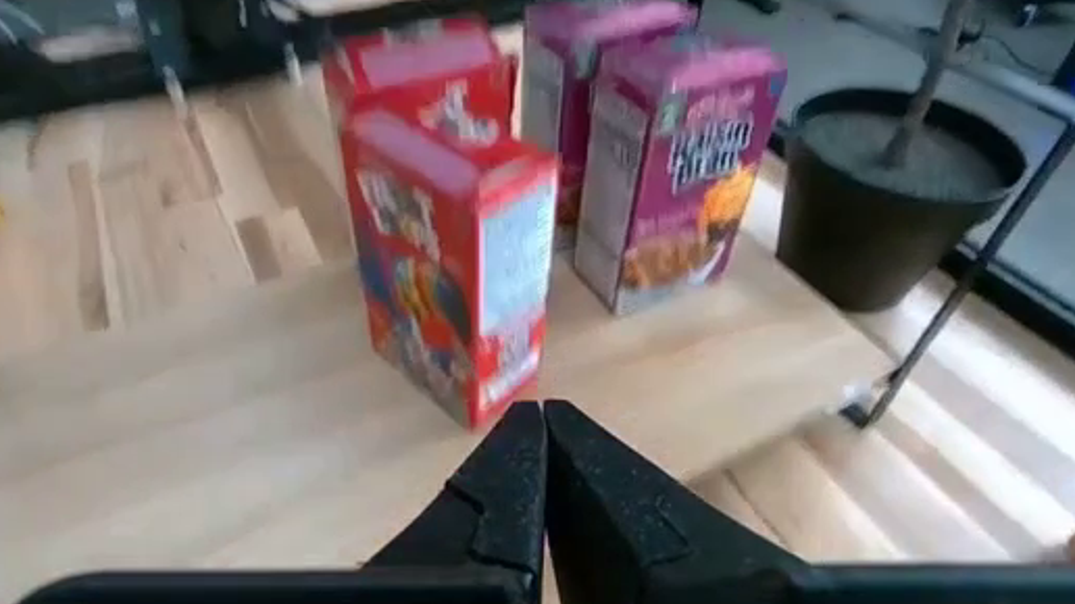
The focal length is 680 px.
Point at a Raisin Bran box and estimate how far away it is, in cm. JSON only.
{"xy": [690, 88], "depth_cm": 26.9}
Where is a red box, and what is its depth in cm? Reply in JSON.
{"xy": [451, 186], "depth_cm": 22.2}
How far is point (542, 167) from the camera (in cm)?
23.2
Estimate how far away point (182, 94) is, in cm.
60.2
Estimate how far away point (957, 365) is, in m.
0.39
